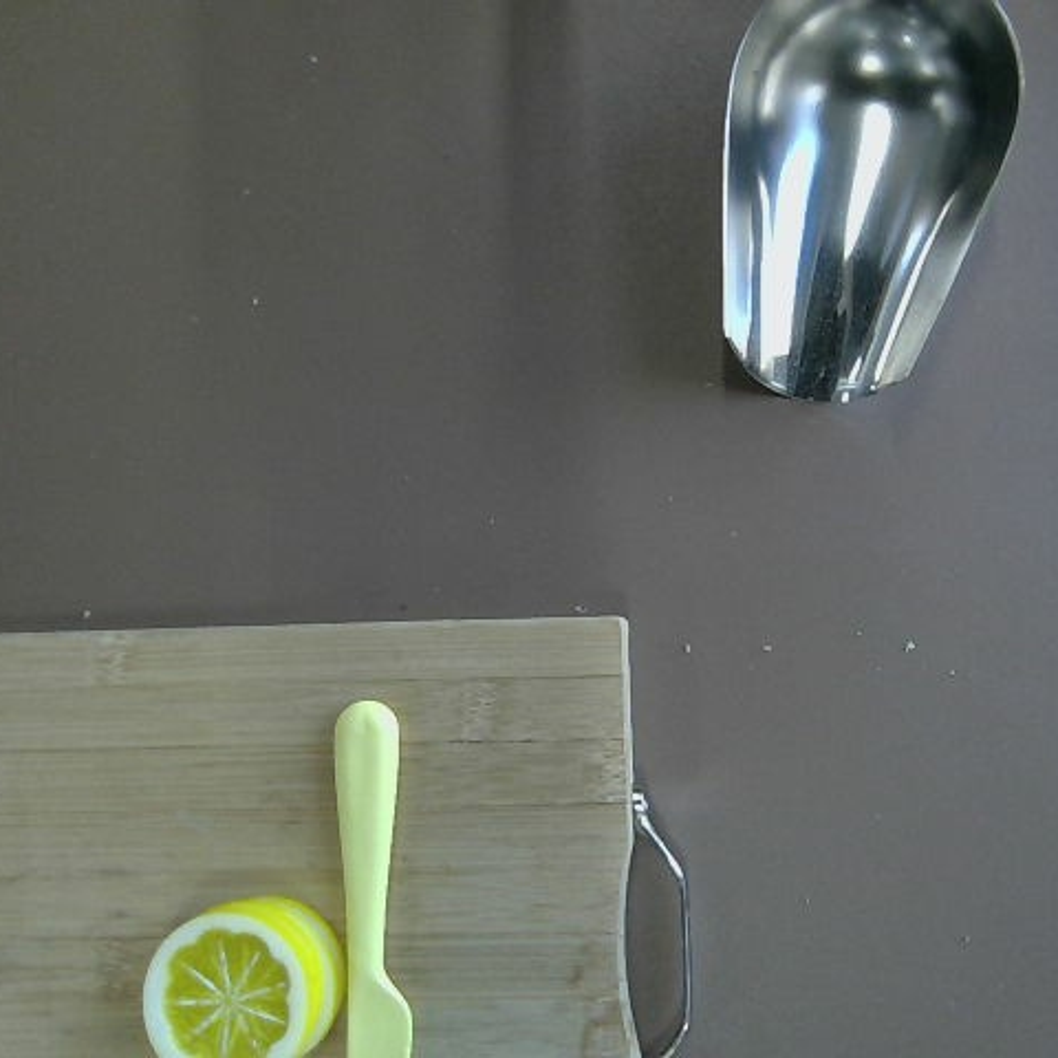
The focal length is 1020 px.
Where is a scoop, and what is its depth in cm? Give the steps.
Position in the image: (873, 188)
Opposite edges: (724, 197), (987, 203)
Size in pixels = √((987 − 724)² + (203 − 197)²) = 263 px
Actual size ≈ 9.0 cm
Distance from the camera = focal length × actual size / size in pixels = 1020 × 9.0 / 263 = 34.9 cm
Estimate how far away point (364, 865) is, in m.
0.350
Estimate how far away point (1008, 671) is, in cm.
36.9
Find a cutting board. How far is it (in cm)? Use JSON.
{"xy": [217, 750], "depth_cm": 36.3}
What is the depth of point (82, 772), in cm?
36.4
